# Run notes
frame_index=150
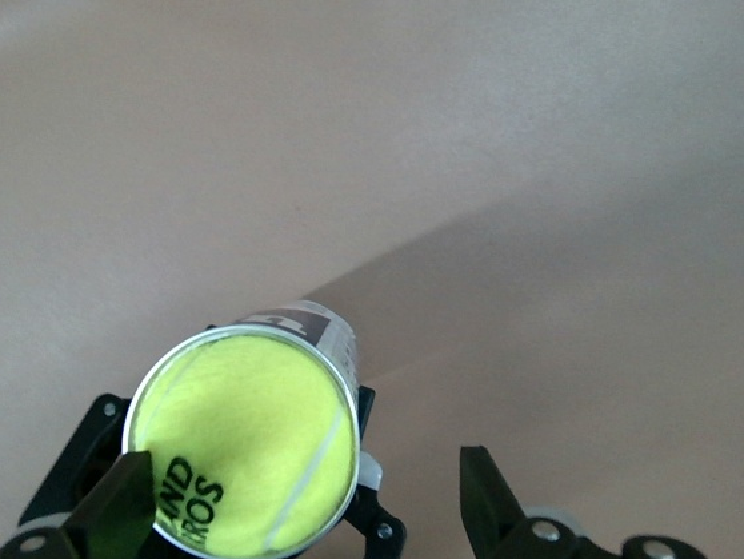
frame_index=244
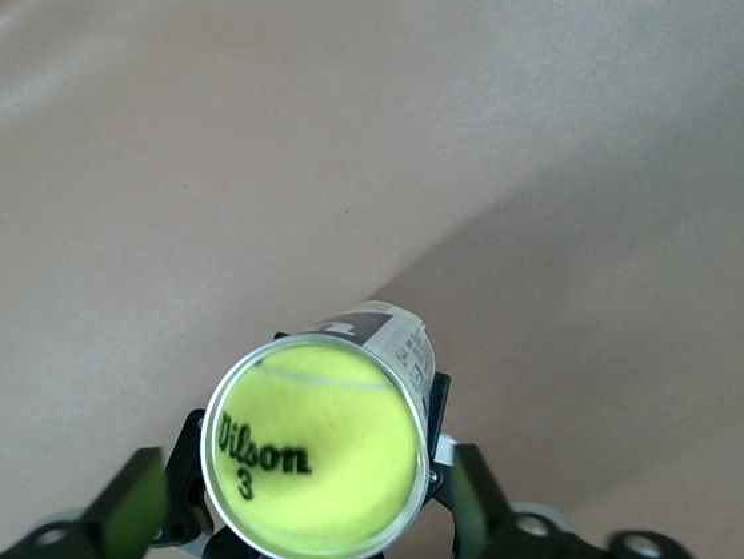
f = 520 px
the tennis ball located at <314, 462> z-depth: 15.9 centimetres.
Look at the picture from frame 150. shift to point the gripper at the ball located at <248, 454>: Left: 1.6 centimetres, up: 0.9 centimetres.
